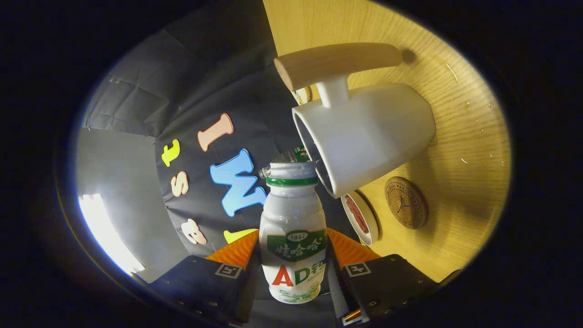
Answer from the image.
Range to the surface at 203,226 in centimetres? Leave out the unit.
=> 80.7
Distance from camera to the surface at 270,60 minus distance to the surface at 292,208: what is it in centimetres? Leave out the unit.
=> 60.1
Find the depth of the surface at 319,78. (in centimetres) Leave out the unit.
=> 6.6
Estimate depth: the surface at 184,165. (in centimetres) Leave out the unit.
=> 84.5
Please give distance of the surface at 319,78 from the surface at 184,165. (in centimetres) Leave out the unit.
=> 111.8
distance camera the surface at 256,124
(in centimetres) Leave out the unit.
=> 80.4
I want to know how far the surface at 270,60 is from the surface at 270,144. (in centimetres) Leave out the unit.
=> 65.5
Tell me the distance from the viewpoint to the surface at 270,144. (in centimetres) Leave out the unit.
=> 78.8
